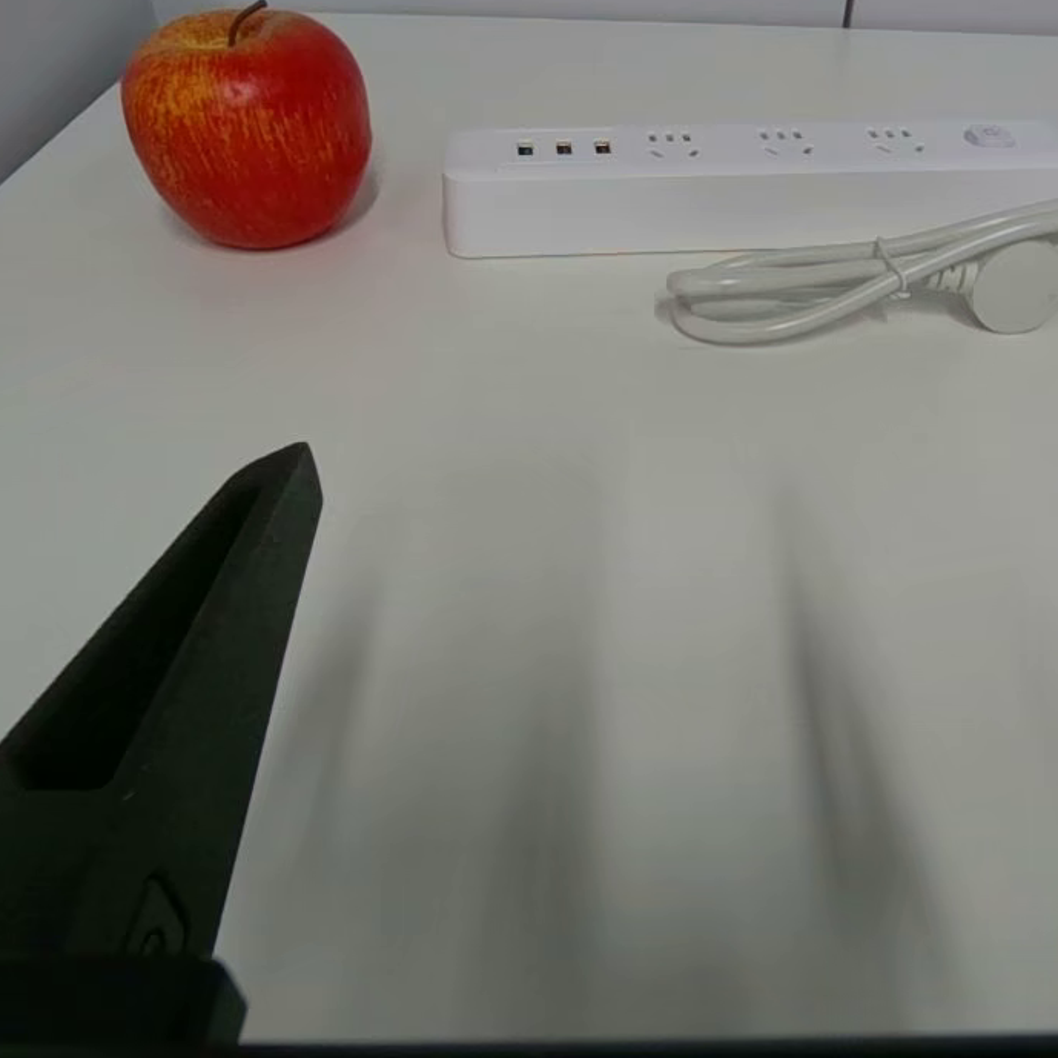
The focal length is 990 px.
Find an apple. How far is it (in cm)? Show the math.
Pixel: (244, 85)
Endpoints: (226, 10), (273, 248)
Apparent size = √((273 - 226)² + (248 - 10)²) = 243 px
Real size ≈ 7.9 cm
Distance = focal length × real size / apparent size = 990 × 7.9 / 243 = 32.2 cm
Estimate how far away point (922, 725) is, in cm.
21.4
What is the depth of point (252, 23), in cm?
33.1
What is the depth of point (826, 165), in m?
0.352
